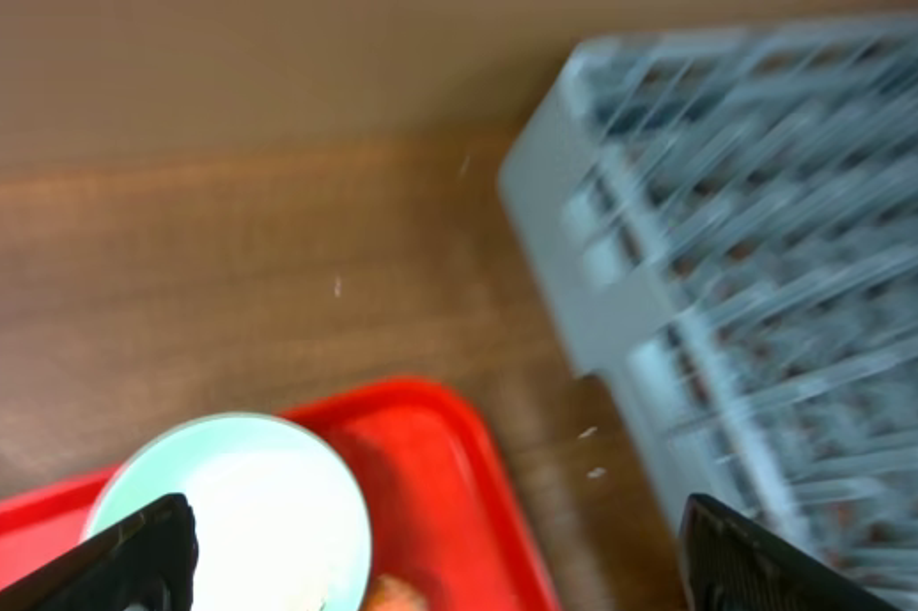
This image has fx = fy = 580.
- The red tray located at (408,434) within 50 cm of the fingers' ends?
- yes
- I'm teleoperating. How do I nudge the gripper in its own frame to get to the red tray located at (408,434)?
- 1.9 cm left, then 12.7 cm down, then 19.1 cm forward
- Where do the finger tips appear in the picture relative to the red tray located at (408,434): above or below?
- below
